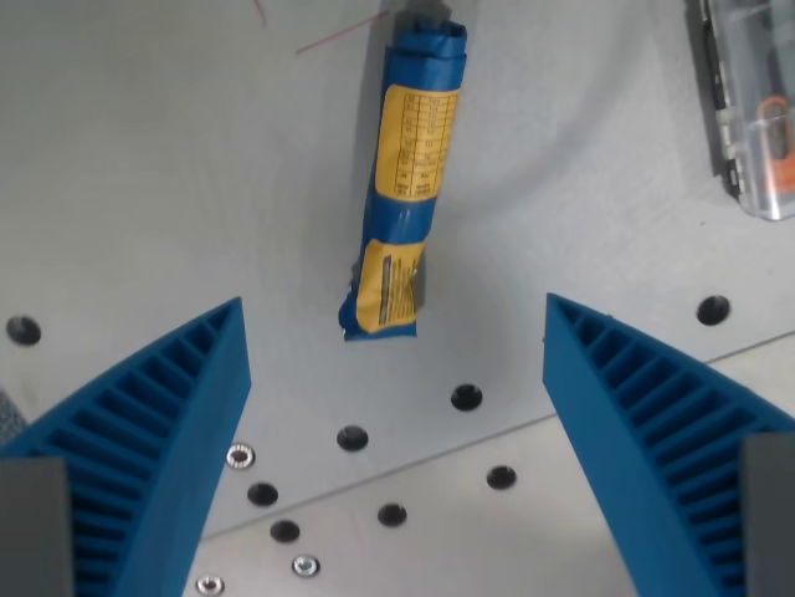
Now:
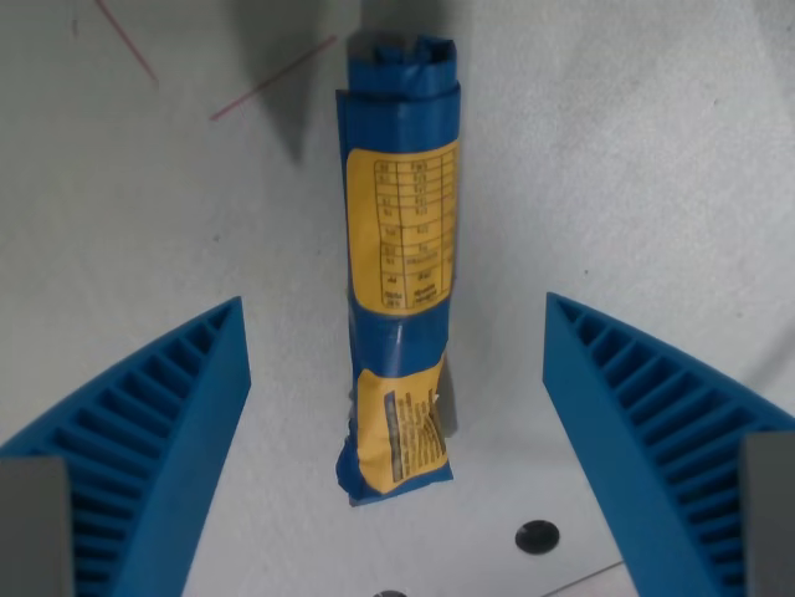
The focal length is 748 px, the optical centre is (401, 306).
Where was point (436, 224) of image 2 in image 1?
[438, 142]
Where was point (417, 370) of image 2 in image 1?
[409, 242]
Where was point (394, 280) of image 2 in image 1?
[405, 175]
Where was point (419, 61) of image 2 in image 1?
[444, 33]
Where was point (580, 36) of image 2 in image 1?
[545, 39]
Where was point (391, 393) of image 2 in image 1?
[389, 256]
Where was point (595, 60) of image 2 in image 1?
[553, 56]
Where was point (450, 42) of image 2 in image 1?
[463, 27]
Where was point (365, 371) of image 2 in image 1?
[373, 240]
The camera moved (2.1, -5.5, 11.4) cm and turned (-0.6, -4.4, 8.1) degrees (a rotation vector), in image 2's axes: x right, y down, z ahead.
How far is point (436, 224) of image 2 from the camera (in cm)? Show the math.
Same point in image 1: (438, 142)
Lens distortion: small
Corrected for the turn = (438, 142) rotated by (0.6, 4.4, -8.1) degrees = (472, 125)
Shift in y = 125 - 224 = -99 px
Pixels from centre = 125 - 306 = -181 px
Depth = (focal length · move down - pixels from centre · move ahead) / shift = (748 · (-5.5) - (-181) · 11.4) / (-99) = (-4114 - (-2063.4)) / (-99) = -2050.6 / (-99) = 20.7 cm
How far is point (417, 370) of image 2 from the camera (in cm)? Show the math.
Same point in image 1: (409, 242)
Lens distortion: small
Corrected for the turn = (409, 242) rotated by (0.6, 4.4, -8.1) degrees = (457, 229)
Shift in y = 229 - 370 = -141 px
Pixels from centre = 229 - 306 = -77 px
Depth = (focal length · move down - pixels from centre · move ahead) / shift = (748 · (-5.5) - (-77) · 11.4) / (-141) = (-4114 - (-877.8)) / (-141) = -3236.2 / (-141) = 23.0 cm
